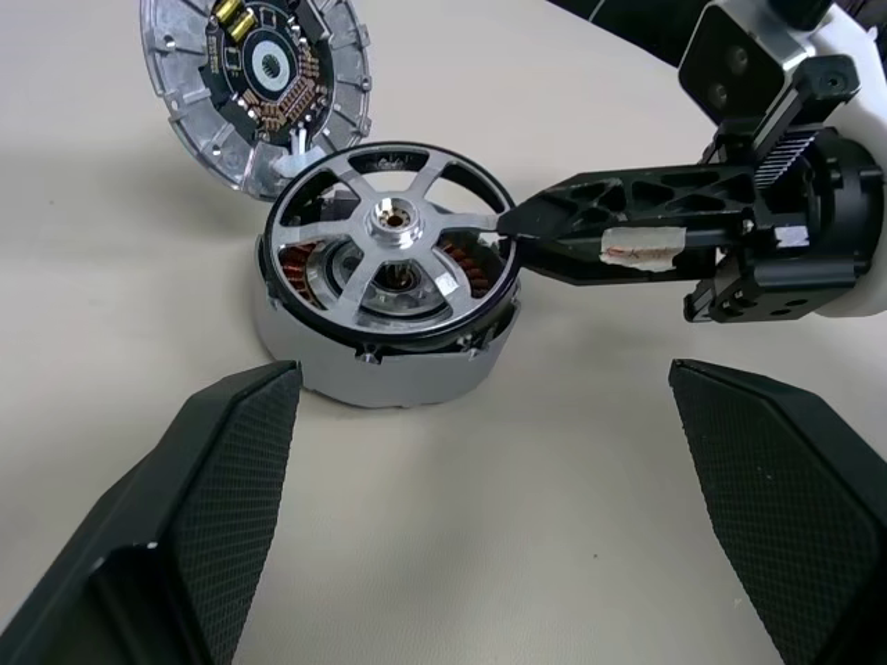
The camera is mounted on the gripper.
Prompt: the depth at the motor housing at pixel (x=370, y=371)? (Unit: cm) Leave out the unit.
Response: 16.4

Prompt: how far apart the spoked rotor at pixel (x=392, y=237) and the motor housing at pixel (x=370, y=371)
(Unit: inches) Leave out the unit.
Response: 1.7

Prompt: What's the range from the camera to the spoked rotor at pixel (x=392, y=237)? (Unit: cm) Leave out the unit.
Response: 17.1

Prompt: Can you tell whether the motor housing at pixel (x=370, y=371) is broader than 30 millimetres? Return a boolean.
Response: True

